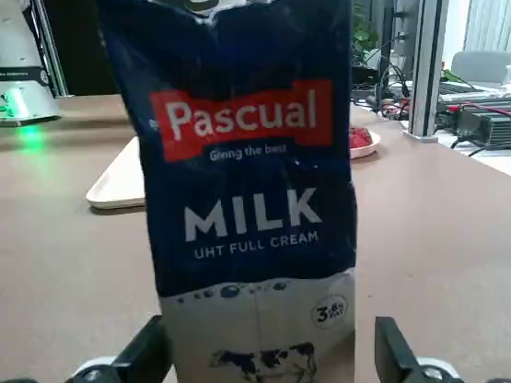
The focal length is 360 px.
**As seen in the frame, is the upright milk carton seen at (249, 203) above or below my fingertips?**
above

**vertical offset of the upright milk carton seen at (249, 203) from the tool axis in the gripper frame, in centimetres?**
up by 5.7 centimeters

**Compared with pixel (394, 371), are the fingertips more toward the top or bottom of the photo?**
top

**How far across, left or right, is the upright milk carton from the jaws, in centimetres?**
left by 0.6 centimeters

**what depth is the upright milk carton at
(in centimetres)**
11.2 centimeters

